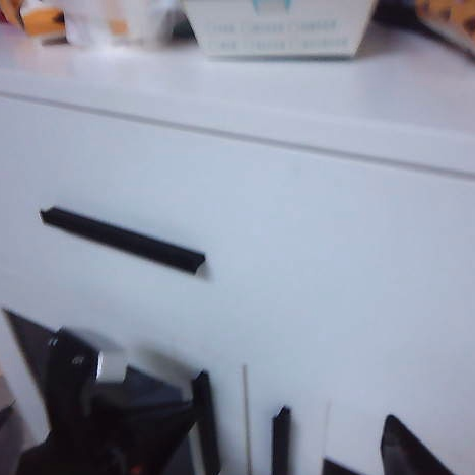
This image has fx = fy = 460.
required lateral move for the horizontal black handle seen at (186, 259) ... left
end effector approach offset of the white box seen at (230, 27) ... 0.274m
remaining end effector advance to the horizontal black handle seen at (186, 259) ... 0.197m
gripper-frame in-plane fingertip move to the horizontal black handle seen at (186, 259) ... 0.033m left, 0.091m down
